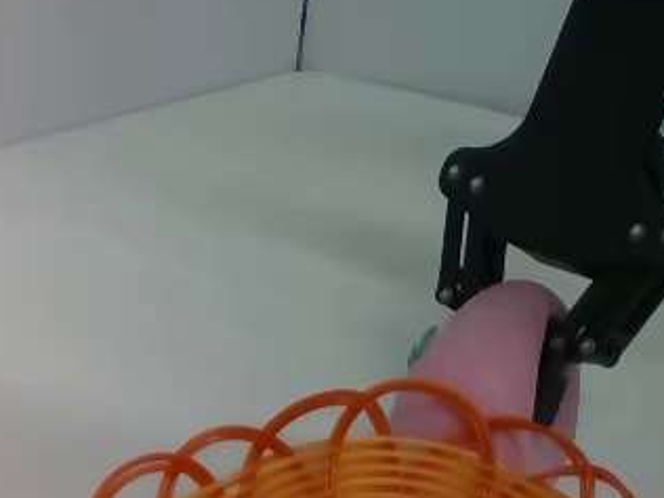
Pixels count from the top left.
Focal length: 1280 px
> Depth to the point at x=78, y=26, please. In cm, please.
78.7 cm or so.
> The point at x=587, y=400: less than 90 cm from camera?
yes
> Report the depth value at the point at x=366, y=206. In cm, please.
It's roughly 73.2 cm from the lens.
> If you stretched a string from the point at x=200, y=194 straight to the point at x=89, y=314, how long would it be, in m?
Roughly 0.181 m.
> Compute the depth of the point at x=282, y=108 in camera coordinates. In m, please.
Maybe 0.923 m.
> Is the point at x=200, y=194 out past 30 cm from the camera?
yes
